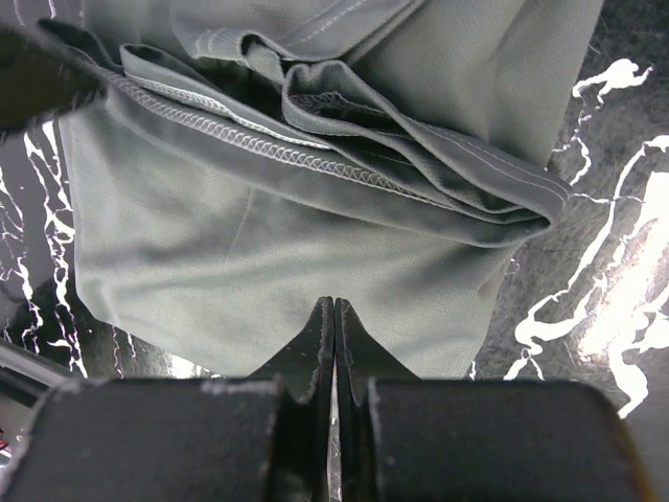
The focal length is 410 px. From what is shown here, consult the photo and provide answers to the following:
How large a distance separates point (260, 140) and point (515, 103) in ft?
0.34

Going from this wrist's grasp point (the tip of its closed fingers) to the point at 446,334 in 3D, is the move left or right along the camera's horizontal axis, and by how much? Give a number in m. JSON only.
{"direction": "right", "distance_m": 0.050}

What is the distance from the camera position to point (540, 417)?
3.2 centimetres

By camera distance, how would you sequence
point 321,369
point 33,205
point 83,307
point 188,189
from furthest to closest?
1. point 83,307
2. point 33,205
3. point 188,189
4. point 321,369

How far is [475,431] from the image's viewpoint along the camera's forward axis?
3.1 cm

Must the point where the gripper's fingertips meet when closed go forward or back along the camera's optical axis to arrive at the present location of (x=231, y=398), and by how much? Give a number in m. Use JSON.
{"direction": "back", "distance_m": 0.116}

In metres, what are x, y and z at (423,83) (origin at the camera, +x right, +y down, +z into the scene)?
(0.032, -0.065, 0.155)

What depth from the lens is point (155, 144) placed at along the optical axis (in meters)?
0.19

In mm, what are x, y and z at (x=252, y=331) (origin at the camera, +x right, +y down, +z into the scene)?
(-46, 40, 219)

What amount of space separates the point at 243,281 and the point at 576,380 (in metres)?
0.17

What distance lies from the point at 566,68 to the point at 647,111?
33mm

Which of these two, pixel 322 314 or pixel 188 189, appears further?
pixel 188 189

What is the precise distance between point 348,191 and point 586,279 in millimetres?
110

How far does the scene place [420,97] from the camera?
15.7 cm

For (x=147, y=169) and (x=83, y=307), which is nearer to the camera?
(x=147, y=169)

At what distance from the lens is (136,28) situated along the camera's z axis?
0.19 m

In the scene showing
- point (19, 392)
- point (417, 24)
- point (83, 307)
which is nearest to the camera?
point (417, 24)

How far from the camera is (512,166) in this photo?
5.69 inches

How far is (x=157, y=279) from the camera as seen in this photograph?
0.725 ft

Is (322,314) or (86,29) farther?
(86,29)

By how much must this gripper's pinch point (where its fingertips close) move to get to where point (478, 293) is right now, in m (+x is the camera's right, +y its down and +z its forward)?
(0.060, -0.004, 0.021)

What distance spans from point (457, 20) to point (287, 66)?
2.49 inches

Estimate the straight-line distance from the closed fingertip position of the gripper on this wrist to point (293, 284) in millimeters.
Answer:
53

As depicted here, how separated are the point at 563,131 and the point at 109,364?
322 millimetres

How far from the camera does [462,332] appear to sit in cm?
18.2

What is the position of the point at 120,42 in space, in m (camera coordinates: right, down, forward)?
(-0.106, -0.104, 0.197)

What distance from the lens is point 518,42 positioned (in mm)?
149
